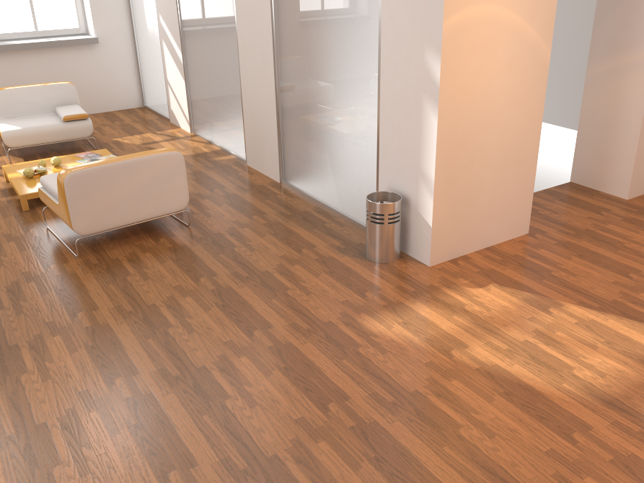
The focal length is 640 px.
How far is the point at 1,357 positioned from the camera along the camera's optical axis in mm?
3550

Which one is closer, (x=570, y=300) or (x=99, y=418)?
(x=99, y=418)

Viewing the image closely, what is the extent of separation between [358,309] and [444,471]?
1.38m

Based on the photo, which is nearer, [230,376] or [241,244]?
[230,376]

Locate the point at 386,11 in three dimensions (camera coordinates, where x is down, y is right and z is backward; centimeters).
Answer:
(-150, 42, -417)

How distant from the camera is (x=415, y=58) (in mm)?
4042

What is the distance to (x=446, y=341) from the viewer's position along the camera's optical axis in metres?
3.58

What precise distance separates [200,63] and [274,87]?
176cm

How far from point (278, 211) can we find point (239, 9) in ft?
6.58

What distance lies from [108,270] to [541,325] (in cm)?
289

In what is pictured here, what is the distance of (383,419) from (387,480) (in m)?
0.38

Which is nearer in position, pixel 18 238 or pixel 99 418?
pixel 99 418

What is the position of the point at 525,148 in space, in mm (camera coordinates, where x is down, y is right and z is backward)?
(-661, 1452, -4544)

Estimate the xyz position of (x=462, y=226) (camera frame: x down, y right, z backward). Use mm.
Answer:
(-104, 987, -4469)

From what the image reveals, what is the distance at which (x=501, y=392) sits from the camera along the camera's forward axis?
3.16 meters

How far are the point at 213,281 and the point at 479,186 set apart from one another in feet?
6.35

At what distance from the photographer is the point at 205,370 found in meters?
3.39

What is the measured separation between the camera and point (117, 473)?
2.73 meters

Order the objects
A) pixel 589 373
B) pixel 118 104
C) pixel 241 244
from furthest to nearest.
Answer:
pixel 118 104, pixel 241 244, pixel 589 373

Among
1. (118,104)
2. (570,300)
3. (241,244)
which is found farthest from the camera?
(118,104)

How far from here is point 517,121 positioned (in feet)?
14.4

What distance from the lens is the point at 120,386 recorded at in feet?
10.8

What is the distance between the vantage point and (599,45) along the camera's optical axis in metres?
5.38
